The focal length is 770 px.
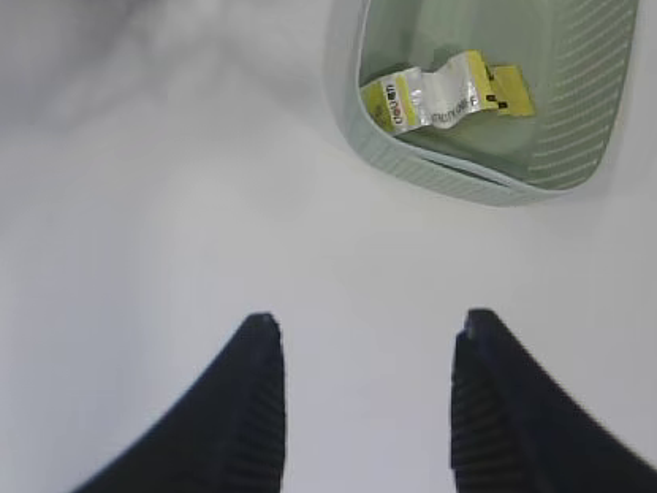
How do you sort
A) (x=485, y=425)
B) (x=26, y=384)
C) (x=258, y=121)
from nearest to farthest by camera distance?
(x=485, y=425)
(x=26, y=384)
(x=258, y=121)

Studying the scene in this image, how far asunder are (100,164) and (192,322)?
0.354ft

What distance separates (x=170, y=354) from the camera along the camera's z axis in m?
0.452

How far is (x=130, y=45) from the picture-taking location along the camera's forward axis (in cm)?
48.1

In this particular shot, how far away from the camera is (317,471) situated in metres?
0.453

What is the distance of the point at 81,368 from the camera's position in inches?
17.47

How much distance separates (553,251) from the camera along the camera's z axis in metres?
0.500

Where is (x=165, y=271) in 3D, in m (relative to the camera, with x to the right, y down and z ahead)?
(-0.094, 0.014, 0.460)

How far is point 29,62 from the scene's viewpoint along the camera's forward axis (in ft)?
1.540

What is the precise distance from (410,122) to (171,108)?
0.483 ft

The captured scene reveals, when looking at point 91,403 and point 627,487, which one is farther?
point 91,403

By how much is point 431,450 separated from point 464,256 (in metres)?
0.118

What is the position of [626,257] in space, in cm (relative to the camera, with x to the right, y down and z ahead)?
(19.6, 0.7, 50.7)

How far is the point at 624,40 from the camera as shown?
0.441 meters

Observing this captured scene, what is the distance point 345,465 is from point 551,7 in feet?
1.093

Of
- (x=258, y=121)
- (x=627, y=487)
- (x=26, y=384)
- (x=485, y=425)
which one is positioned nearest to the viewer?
(x=627, y=487)

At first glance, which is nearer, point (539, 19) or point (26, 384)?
point (26, 384)

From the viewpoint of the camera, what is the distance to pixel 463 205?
49.6 centimetres

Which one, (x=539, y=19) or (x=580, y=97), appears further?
(x=539, y=19)

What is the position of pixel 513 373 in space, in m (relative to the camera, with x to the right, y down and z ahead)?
(0.023, 0.016, 0.096)

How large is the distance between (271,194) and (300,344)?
92mm

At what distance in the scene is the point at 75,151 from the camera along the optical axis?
0.464 meters

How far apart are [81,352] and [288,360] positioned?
11.4cm
